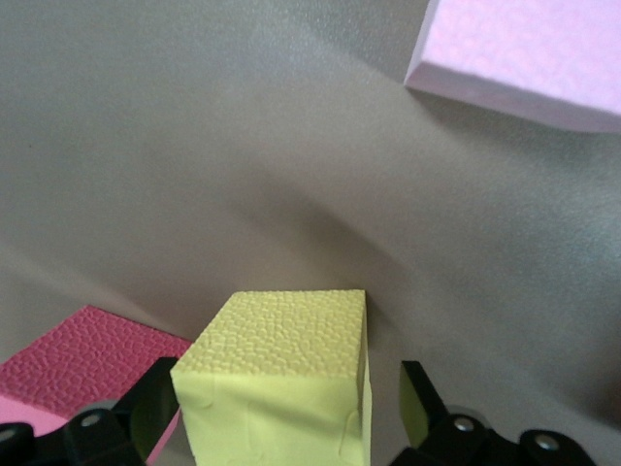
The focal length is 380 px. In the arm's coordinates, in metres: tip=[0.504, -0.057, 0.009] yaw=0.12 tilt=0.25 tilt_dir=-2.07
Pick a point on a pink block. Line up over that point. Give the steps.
Pink block: at (538, 60)
Going straight down, the gripper lands at: (289, 379)
Gap right in the image ≈ 0.066 m
Gap up in the image ≈ 0.118 m
Image right, in the arm's axes = (cos(yaw), sin(yaw)) = (cos(0.12), sin(0.12)) = (0.993, 0.120)
Image up, in the arm's axes = (-sin(yaw), cos(yaw)) = (-0.120, 0.993)
Move = gap right × image right + gap up × image up = 0.066 × (0.993, 0.120) + 0.118 × (-0.120, 0.993) = (0.051, 0.125) m
New position = tip + move = (0.504, -0.057) + (0.051, 0.125) = (0.555, 0.068) m
Length of the move = √(0.051² + 0.125²) = 0.135 m
Already lined up (within 0.02 m)? 0.135 ≥ 0.02, so no
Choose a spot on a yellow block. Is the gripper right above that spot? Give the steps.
Yellow block: at (273, 387)
Going straight down, the gripper lands at: (289, 379)
Gap right in the image ≈ 0.006 m (measured in the arm's xy plane; from this camera angle, the point appears left of the landing spot)
Gap up in the image ≈ 0.030 m (measured in the arm's xy plane; from this camera angle, the point appears below the landing spot)
Image right, in the arm's axes = (cos(yaw), sin(yaw)) = (cos(0.12), sin(0.12)) = (0.993, 0.120)
Image up, in the arm's axes = (-sin(yaw), cos(yaw)) = (-0.120, 0.993)
Move = gap right × image right + gap up × image up = 0.006 × (0.993, 0.120) + 0.030 × (-0.120, 0.993) = (0.002, 0.031) m
New position = tip + move = (0.504, -0.057) + (0.002, 0.031) = (0.506, -0.026) m
Length of the move = √(0.002² + 0.031²) = 0.031 m
Lined up (within 0.02 m)? 0.031 ≥ 0.02, so no
